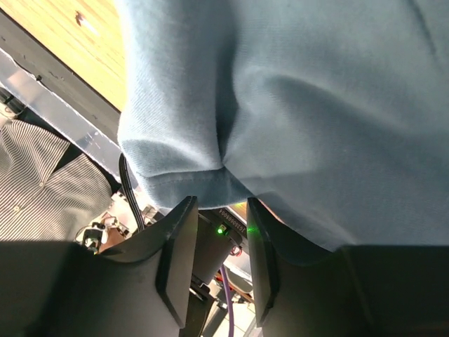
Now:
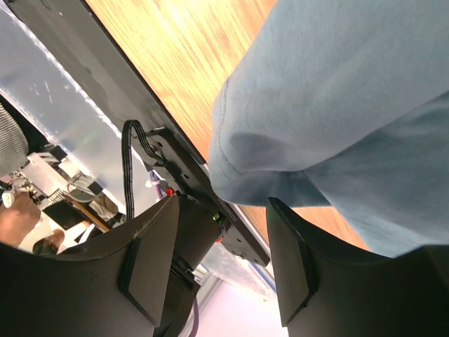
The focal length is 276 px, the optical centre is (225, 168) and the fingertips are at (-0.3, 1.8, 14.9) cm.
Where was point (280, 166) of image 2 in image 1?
[184, 166]
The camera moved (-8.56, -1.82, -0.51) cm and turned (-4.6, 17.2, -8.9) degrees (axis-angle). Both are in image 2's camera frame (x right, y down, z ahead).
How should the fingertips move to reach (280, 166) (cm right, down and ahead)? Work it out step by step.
Same point in image 1: (184, 166)
Lens distortion: small
Corrected for the turn = (184, 166) rotated by (4.6, -17.2, 8.9) degrees = (95, 129)
Parallax in x = 95 − 280 = -185 px
Pixels from centre = 95 − 225 = -130 px
Depth = (focal length × move right − pixels from centre × move ahead) ÷ parallax = (276 × (-8.56) − (-130) × (-0.51)) ÷ (-185) = (-2362.56 − 66.3) ÷ (-185) = -2428.86 ÷ (-185) = 13.1 cm
Right of the camera = (x − centre x) × depth ÷ focal length = (280 − 225) × 13.1 ÷ 276 = 2.6 cm
Down from the camera = (y − centre y) × depth ÷ focal length = (166 − 168) × 13.1 ÷ 276 = -0.1 cm
Offset = (right, down, depth) − fingertips = (2.6, -0.1, 13.1) − (-0.3, 1.8, 14.9) = (2.9, -1.9, -1.8) cm
Between the fingers? no
